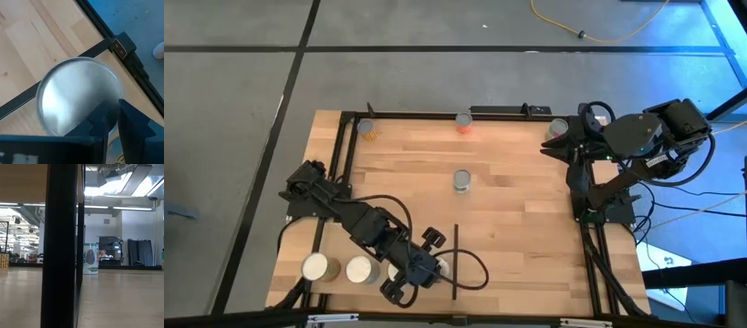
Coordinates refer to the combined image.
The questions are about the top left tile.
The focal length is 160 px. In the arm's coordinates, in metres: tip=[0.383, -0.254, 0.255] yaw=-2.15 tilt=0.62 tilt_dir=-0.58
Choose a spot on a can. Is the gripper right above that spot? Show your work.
Can: at (75, 99)
Going straight down, the gripper lands at: (103, 116)
Error right in the picture ≈ -0.028 m
Error up in the picture ≈ 0.006 m
Picture right, in the arm's axes = (cos(yaw), sin(yaw)) = (cos(-2.15), sin(-2.15)) = (-0.547, -0.837)
Picture up, in the arm's axes = (-sin(yaw), cos(yaw)) = (0.837, -0.547)
Move = error right × picture right + error up × picture up = -0.028 × (-0.547, -0.837) + 0.006 × (0.837, -0.547) = (0.020, 0.020) m
Target = tip + move = (0.383, -0.254) + (0.020, 0.020) = (0.403, -0.234) m
Distance to move = √(0.020² + 0.020²) = 0.028 m
Lined up (within 0.02 m)? 0.028 ≥ 0.02, so no
